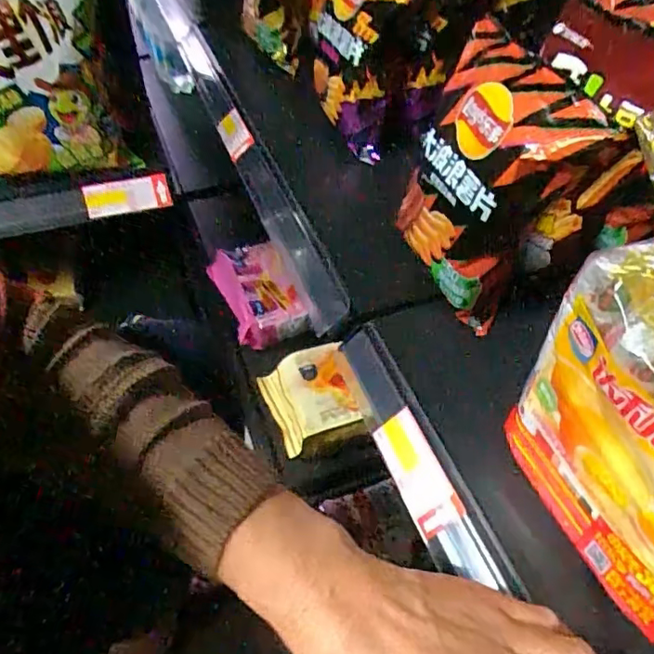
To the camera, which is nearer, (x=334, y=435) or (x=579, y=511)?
(x=579, y=511)

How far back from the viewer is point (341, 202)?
81.5cm

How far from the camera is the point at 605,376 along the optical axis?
11.05 inches

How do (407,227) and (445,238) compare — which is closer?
(445,238)

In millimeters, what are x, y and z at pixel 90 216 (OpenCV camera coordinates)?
(-276, -130, 660)

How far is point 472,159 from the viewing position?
43.9cm

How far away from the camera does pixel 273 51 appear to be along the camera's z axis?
33.70 inches

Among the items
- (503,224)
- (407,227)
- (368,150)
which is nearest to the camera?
(503,224)

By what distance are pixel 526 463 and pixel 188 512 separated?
0.24 m

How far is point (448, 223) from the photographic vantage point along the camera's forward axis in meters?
0.47

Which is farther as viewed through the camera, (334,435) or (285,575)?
(334,435)

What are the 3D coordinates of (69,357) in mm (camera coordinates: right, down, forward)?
(-139, 16, 307)

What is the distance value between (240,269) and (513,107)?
1.996 ft

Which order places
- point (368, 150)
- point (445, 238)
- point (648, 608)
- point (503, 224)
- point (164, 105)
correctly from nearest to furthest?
point (648, 608)
point (503, 224)
point (445, 238)
point (368, 150)
point (164, 105)

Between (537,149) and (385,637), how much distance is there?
0.32m

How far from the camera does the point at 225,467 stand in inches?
11.61

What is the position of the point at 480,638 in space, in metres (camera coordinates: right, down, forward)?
(0.073, 0.146, 0.260)

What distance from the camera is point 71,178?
2.080 feet

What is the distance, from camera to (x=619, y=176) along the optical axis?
0.45 meters

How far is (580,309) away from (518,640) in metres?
0.17

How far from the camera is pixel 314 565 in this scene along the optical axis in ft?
0.89

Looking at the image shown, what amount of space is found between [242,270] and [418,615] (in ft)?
2.39

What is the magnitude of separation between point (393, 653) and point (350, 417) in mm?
492
